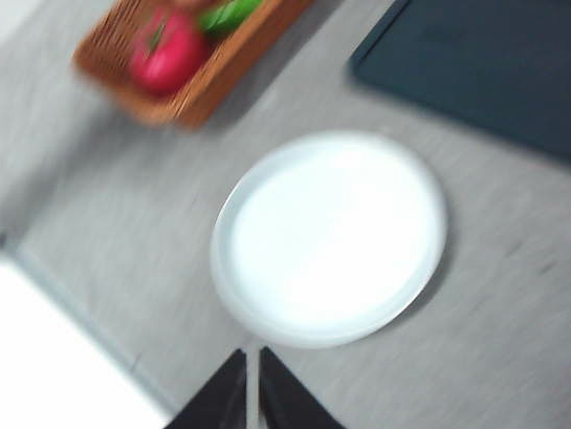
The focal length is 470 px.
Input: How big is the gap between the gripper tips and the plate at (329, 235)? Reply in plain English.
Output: Distance from the fingertips to the plate: 280 millimeters.
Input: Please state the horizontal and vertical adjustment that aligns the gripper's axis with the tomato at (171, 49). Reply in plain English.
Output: Aligning the claw with the tomato at (171, 49) in the gripper's own frame takes 81 millimeters left and 88 millimeters up.
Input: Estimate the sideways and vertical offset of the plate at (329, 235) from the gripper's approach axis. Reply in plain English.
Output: The in-plane displacement from the gripper axis to the plate at (329, 235) amounts to 65 millimeters right and 58 millimeters down.
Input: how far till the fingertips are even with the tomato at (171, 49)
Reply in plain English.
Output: The remaining forward travel before the fingers are even with the tomato at (171, 49) is 423 millimeters.
